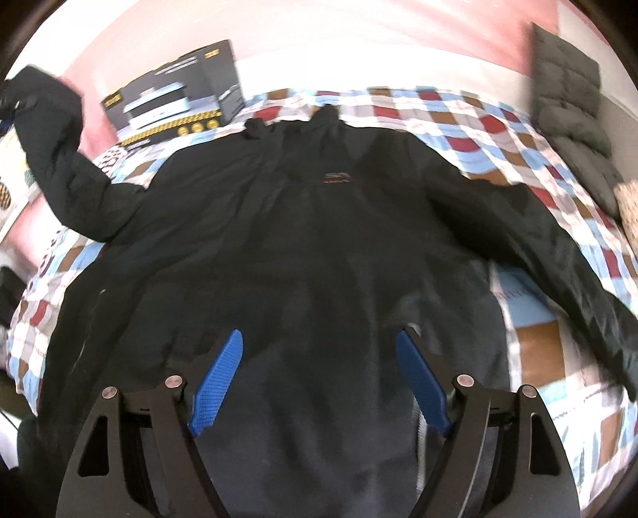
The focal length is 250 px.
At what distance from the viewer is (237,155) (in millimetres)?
352

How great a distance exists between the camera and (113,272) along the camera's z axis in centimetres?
22.9

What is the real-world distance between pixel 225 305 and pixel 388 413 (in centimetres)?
14.3

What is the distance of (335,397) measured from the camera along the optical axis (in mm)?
137

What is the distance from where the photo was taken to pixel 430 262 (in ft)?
0.660

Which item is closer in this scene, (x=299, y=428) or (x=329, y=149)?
(x=299, y=428)

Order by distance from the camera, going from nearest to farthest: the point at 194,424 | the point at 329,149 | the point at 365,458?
the point at 194,424
the point at 365,458
the point at 329,149

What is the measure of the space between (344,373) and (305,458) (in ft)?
0.204

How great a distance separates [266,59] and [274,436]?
33.11 inches

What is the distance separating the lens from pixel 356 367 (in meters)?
0.147

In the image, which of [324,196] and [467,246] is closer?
[467,246]

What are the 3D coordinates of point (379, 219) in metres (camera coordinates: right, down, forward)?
(0.062, -0.050, 0.242)

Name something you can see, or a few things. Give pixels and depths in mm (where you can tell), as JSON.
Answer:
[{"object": "checkered bed cover", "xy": [530, 338]}, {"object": "large black jacket", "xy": [319, 223], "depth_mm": 248}, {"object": "grey quilted cushion", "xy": [570, 103]}]

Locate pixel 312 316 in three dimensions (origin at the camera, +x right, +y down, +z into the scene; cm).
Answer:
(-0.4, 3.4, 17.4)

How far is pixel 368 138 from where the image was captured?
1.091ft

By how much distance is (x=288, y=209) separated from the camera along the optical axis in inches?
10.59

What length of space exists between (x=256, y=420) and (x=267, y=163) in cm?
32.4

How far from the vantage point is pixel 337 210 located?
25.7 centimetres
